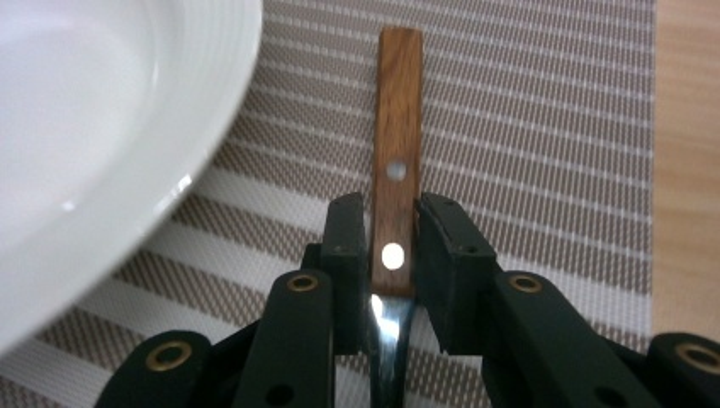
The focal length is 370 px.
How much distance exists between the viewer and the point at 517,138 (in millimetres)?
129

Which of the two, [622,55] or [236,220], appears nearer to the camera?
[236,220]

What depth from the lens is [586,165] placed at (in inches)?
4.86

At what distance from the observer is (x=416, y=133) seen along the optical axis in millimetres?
103

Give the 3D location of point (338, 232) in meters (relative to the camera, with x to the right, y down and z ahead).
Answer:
(-0.004, 0.006, 0.081)

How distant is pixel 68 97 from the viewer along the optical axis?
0.137m

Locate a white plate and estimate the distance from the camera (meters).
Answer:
(104, 153), 0.125 meters

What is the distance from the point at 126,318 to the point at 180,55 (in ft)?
0.271

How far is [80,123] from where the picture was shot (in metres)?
0.132

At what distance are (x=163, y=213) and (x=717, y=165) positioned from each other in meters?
0.169

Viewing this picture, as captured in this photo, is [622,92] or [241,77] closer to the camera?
[241,77]

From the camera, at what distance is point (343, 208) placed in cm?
9.1

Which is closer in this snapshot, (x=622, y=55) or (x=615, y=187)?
(x=615, y=187)

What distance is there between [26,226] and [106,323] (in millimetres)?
41

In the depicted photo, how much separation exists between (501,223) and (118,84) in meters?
0.147

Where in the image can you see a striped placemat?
(545, 143)

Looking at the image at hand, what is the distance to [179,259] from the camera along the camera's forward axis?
11.5cm

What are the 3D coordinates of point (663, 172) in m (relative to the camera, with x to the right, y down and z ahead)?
(0.101, -0.010, 0.122)

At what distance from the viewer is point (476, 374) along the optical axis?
0.098 meters
